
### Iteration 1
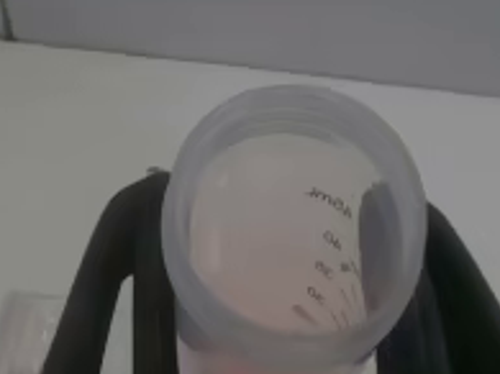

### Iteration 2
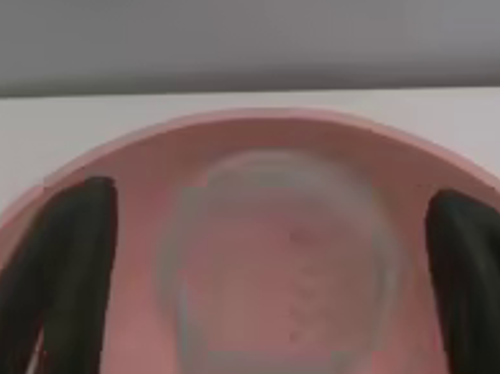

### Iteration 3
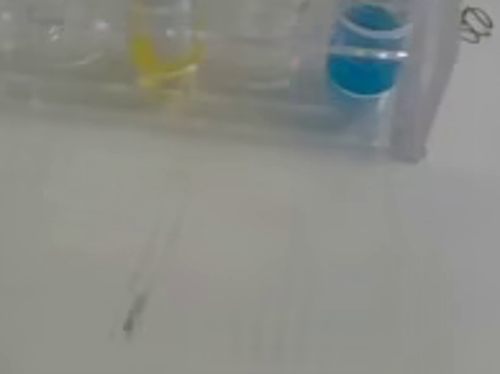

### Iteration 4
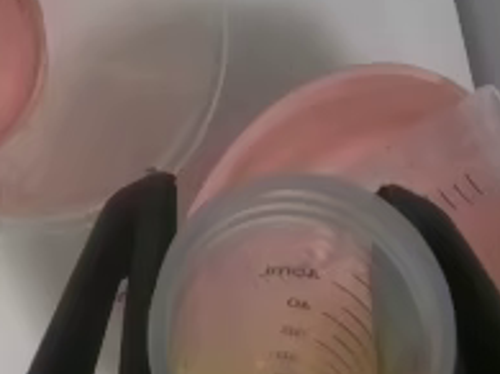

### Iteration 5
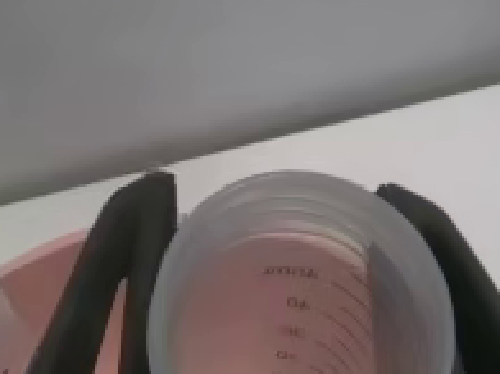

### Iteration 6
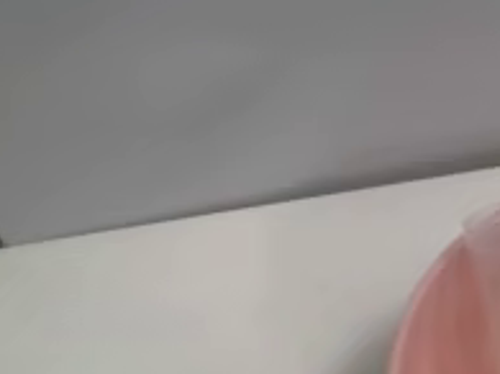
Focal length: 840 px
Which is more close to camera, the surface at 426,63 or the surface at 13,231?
Going with the surface at 426,63.
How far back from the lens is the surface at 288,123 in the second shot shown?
It's 0.193 meters away.
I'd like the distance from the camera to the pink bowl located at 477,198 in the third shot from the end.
0.295 meters or so.
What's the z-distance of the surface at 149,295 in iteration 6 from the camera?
Somewhere near 0.340 meters.
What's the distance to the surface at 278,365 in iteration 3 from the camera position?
It's roughly 0.298 meters from the lens.
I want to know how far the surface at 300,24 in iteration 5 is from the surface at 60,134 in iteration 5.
I'd say 0.083 meters.
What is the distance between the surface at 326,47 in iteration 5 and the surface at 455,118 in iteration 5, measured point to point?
Around 0.059 meters, point to point.
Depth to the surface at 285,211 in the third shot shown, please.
Looks like 0.324 meters.
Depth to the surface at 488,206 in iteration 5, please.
It's 0.278 meters away.
